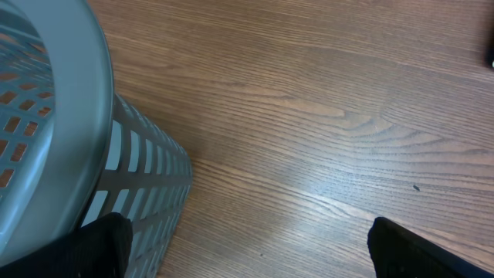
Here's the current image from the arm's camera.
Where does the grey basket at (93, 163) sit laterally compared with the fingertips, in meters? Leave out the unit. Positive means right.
-0.05

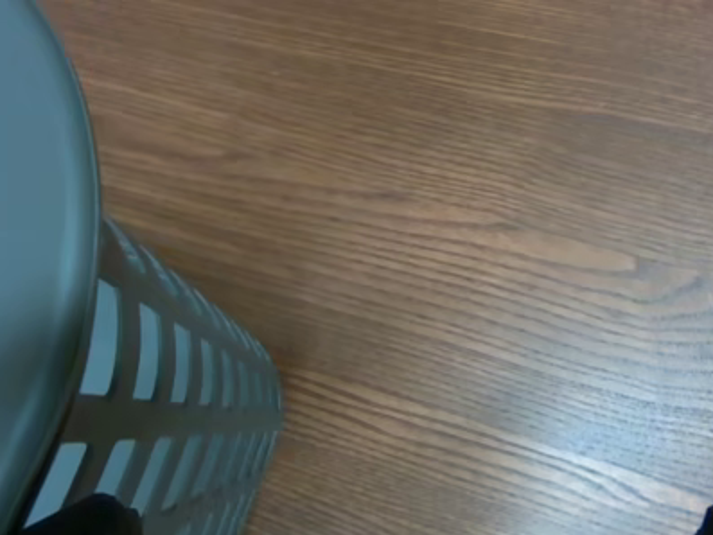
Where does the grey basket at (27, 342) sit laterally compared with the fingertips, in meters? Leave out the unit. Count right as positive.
-0.05

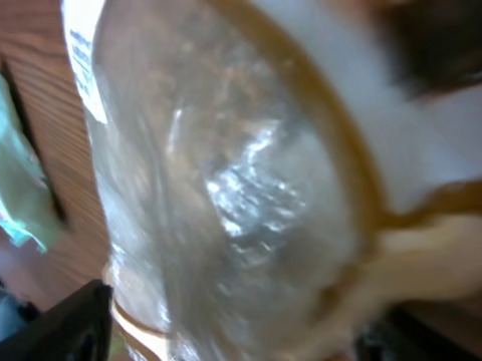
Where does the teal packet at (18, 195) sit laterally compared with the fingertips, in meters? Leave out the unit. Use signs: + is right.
-0.14

